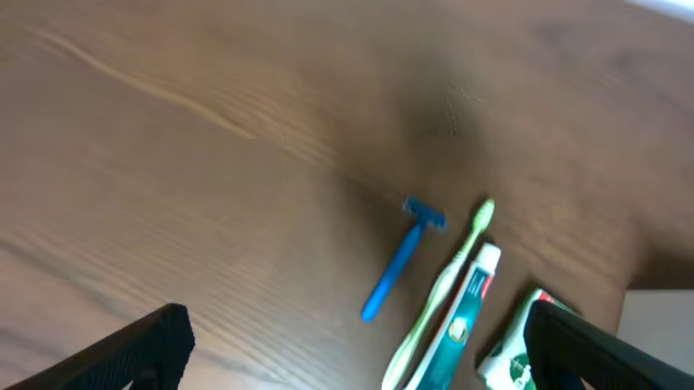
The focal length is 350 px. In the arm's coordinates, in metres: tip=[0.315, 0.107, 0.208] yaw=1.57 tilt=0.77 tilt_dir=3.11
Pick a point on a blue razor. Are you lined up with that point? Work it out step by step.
Blue razor: at (429, 217)
Going straight down, the gripper lands at: (339, 312)
Error right in the image ≈ 0.082 m
Error up in the image ≈ 0.085 m
Image right, in the arm's axes = (cos(yaw), sin(yaw)) = (cos(1.57), sin(1.57)) = (0.001, 1.000)
Image up, in the arm's axes = (-sin(yaw), cos(yaw)) = (-1.000, 0.001)
Move = error right × image right + error up × image up = 0.082 × (0.001, 1.000) + 0.085 × (-1.000, 0.001) = (-0.085, 0.082) m
New position = tip + move = (0.315, 0.107) + (-0.085, 0.082) = (0.230, 0.189) m
Distance to move = √((-0.085)² + 0.082²) = 0.118 m
Lined up (within 0.02 m)? 0.118 ≥ 0.02, so no
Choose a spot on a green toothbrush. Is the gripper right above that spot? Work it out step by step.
Green toothbrush: at (401, 359)
Going straight down, the gripper lands at: (339, 312)
Error right in the image ≈ 0.051 m
Error up in the image ≈ -0.036 m
Image right, in the arm's axes = (cos(yaw), sin(yaw)) = (cos(1.57), sin(1.57)) = (0.001, 1.000)
Image up, in the arm's axes = (-sin(yaw), cos(yaw)) = (-1.000, 0.001)
Move = error right × image right + error up × image up = 0.051 × (0.001, 1.000) + (-0.036) × (-1.000, 0.001) = (0.036, 0.051) m
New position = tip + move = (0.315, 0.107) + (0.036, 0.051) = (0.351, 0.158) m
Distance to move = √(0.036² + 0.051²) = 0.062 m
Lined up (within 0.02 m)? 0.062 ≥ 0.02, so no
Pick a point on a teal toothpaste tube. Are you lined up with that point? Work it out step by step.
Teal toothpaste tube: at (439, 353)
Going straight down, the gripper lands at: (339, 312)
Error right in the image ≈ 0.081 m
Error up in the image ≈ -0.031 m
Image right, in the arm's axes = (cos(yaw), sin(yaw)) = (cos(1.57), sin(1.57)) = (0.001, 1.000)
Image up, in the arm's axes = (-sin(yaw), cos(yaw)) = (-1.000, 0.001)
Move = error right × image right + error up × image up = 0.081 × (0.001, 1.000) + (-0.031) × (-1.000, 0.001) = (0.031, 0.081) m
New position = tip + move = (0.315, 0.107) + (0.031, 0.081) = (0.346, 0.188) m
Distance to move = √(0.031² + 0.081²) = 0.087 m
Lined up (within 0.02 m)? 0.087 ≥ 0.02, so no
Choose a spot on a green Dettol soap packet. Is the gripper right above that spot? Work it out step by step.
Green Dettol soap packet: at (504, 367)
Going straight down, the gripper lands at: (339, 312)
Error right in the image ≈ 0.127 m
Error up in the image ≈ -0.040 m
Image right, in the arm's axes = (cos(yaw), sin(yaw)) = (cos(1.57), sin(1.57)) = (0.001, 1.000)
Image up, in the arm's axes = (-sin(yaw), cos(yaw)) = (-1.000, 0.001)
Move = error right × image right + error up × image up = 0.127 × (0.001, 1.000) + (-0.040) × (-1.000, 0.001) = (0.040, 0.127) m
New position = tip + move = (0.315, 0.107) + (0.040, 0.127) = (0.355, 0.234) m
Distance to move = √(0.040² + 0.127²) = 0.133 m
Lined up (within 0.02 m)? 0.133 ≥ 0.02, so no
